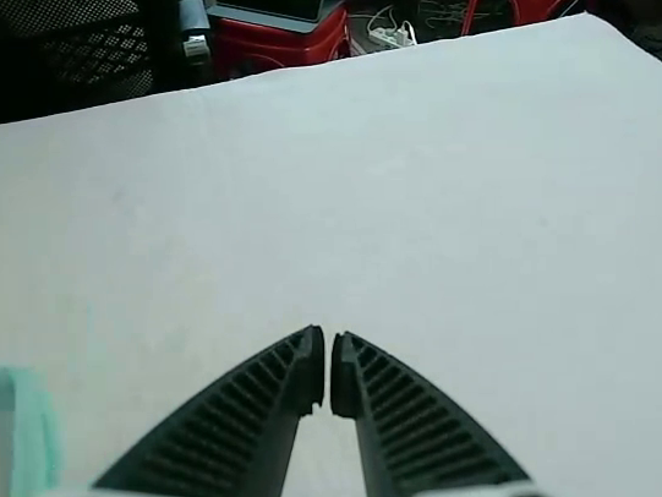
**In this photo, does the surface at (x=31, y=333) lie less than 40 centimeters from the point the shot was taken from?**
Yep

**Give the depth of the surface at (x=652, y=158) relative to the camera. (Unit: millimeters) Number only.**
386

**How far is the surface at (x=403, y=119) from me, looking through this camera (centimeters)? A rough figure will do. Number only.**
41

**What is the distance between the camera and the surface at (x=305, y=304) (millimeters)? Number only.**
288

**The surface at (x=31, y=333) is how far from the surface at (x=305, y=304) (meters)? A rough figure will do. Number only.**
0.14

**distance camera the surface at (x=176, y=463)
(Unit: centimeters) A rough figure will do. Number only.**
9

